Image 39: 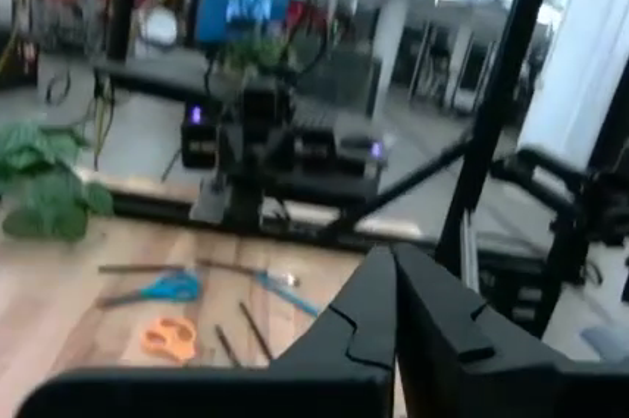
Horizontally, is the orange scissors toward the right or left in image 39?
left
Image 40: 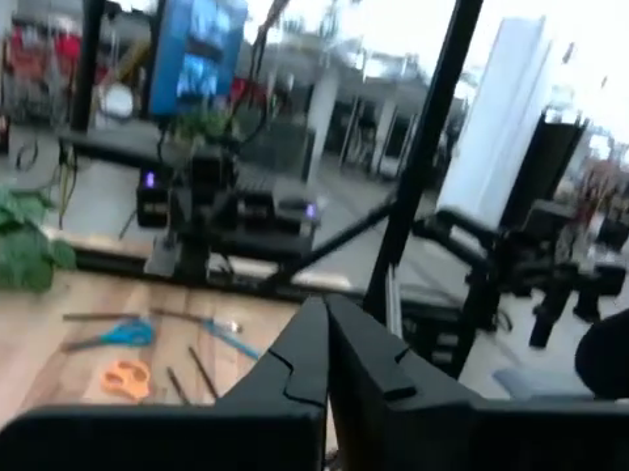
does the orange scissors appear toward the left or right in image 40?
left
